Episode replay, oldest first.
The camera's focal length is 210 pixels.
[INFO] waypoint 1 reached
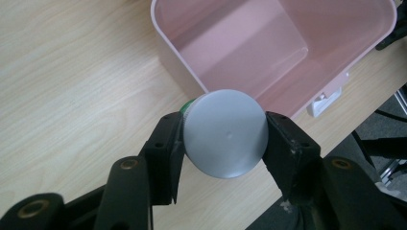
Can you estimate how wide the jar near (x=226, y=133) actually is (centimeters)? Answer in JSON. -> {"value_cm": 3.9}
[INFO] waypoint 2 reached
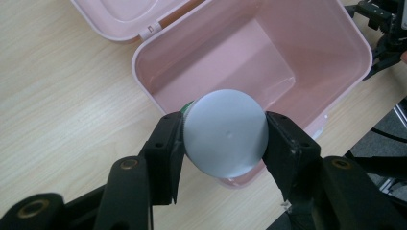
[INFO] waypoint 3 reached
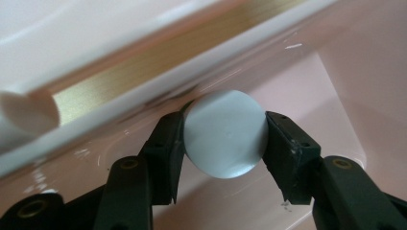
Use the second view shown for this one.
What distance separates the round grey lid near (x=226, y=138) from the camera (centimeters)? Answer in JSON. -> {"value_cm": 9.3}
